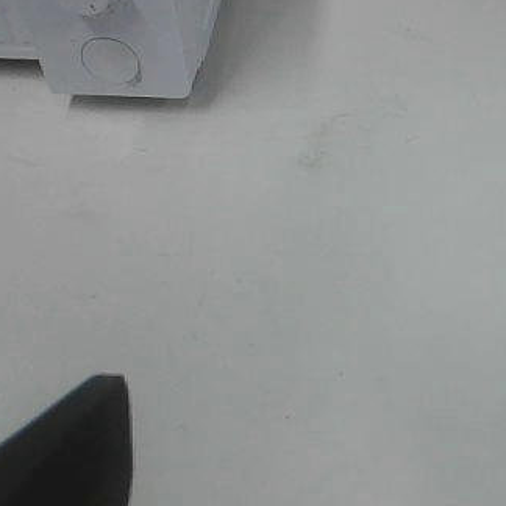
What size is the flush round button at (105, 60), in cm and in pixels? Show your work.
Physical size ≈ 3.6 cm
Edges: (81, 60), (138, 60)
Size in the image = 138 - 81 = 57 px
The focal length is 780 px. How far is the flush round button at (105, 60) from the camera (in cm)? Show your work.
Depth = focal length × physical size / size in the image = 780 × 3.6 / 57 = 49.3 cm
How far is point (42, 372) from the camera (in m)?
0.400
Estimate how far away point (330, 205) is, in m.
0.480
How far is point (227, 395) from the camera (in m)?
0.392
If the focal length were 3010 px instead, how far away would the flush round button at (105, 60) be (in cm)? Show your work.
Depth = focal length × physical size / size in the image = 3010 × 3.6 / 57 = 190.1 cm
